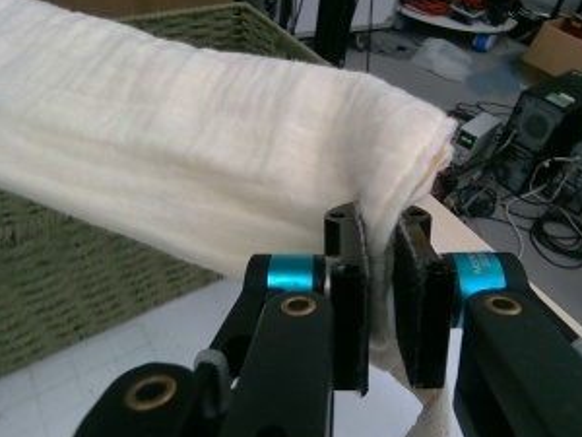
Range to the cloth at [208, 146] (millimetres)? Just the number.
150
Depth to pixel [487, 45], please. [millimetres] Just the number.
2483
what is the distance from camera to pixel [163, 239] minus the distance to pixel [255, 309]
[millimetres] Just the number.
82
Tell me if pixel [579, 105] is nearer to the camera than 2000mm.
yes
How far away does pixel [26, 389] sit from the point where this was shot (millimetres)? Just the number.
284
Is the camera more than 820mm away from pixel [559, 33]?
yes
From where this photo was taken, how far away is pixel [447, 74] (millimetres)? Just the number.
2219
